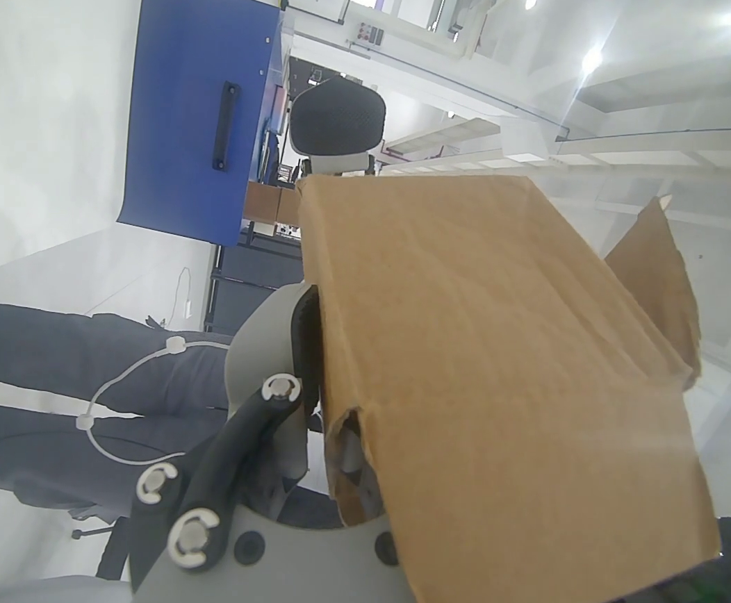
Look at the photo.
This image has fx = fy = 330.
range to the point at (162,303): 2.59 m
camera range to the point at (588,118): 5.07 m
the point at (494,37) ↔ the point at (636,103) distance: 2.40 m
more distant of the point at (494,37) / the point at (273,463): the point at (494,37)
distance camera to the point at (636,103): 4.64 m
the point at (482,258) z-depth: 0.10 m
